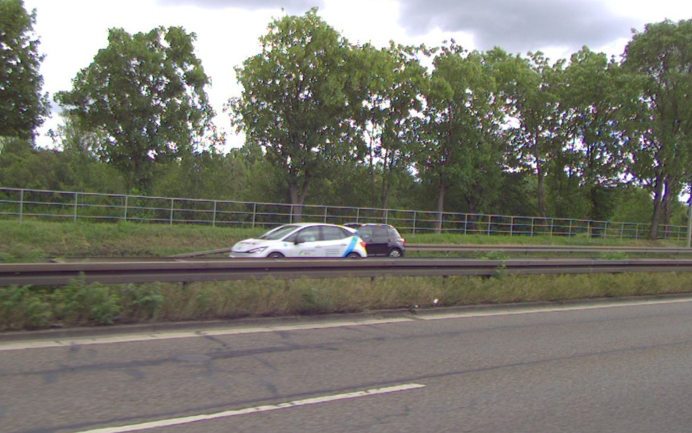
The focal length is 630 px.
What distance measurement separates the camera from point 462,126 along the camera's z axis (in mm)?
41338

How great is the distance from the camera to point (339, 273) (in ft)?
36.3

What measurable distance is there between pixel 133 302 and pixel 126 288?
367 millimetres

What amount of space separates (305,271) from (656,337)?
5243mm

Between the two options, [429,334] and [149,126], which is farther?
[149,126]

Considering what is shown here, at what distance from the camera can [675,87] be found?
4307cm

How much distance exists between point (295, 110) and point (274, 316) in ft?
79.8

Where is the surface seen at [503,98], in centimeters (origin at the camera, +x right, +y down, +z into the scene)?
(1125, -826, 4818)

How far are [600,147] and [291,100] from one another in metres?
39.1

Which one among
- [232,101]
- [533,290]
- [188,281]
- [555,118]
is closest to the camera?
[188,281]

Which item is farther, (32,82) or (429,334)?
(32,82)

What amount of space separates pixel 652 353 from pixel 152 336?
6.20 meters

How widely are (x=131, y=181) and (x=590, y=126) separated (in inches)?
1427

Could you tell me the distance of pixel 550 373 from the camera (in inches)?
276

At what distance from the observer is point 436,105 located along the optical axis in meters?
37.6

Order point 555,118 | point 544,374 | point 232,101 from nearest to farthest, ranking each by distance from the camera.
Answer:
point 544,374 < point 232,101 < point 555,118

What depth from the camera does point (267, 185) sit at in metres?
39.1

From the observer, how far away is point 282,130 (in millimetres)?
33370

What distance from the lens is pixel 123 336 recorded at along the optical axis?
7.74 meters

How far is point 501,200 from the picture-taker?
51.9m

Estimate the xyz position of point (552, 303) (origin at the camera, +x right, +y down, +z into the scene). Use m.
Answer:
(4.10, 1.70, 13.42)

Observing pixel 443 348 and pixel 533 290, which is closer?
pixel 443 348

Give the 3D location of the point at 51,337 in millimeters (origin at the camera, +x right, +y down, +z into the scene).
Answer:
(-3717, 1478, 7440)
